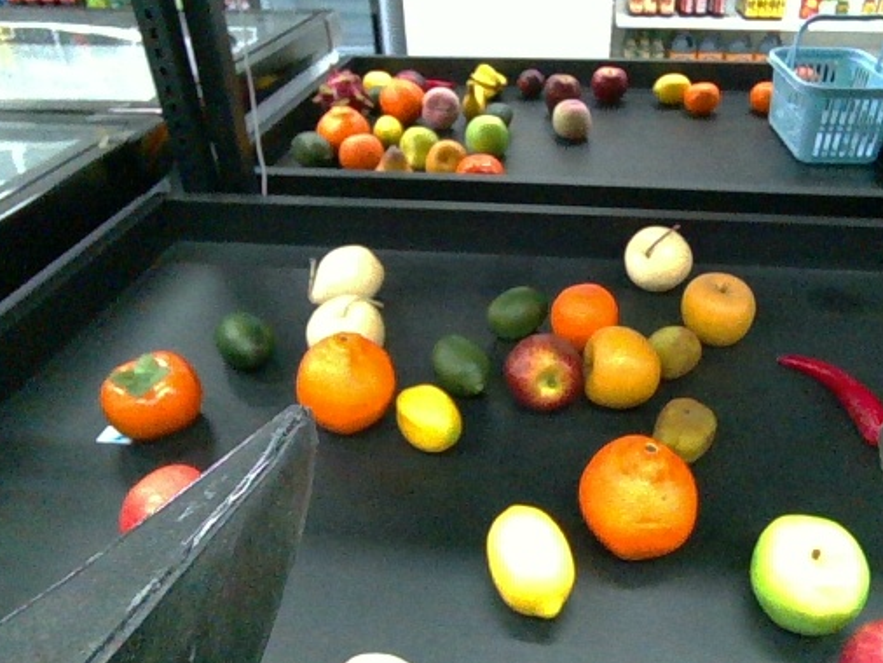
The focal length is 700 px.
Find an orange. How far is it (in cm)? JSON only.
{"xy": [637, 492], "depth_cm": 55.9}
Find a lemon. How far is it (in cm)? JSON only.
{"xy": [529, 557], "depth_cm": 52.6}
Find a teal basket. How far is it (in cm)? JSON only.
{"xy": [808, 123], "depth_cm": 140.2}
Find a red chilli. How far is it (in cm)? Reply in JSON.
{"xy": [855, 396], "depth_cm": 72.5}
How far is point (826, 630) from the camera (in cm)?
50.9
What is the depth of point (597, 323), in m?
0.80
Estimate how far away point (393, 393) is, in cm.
73.1
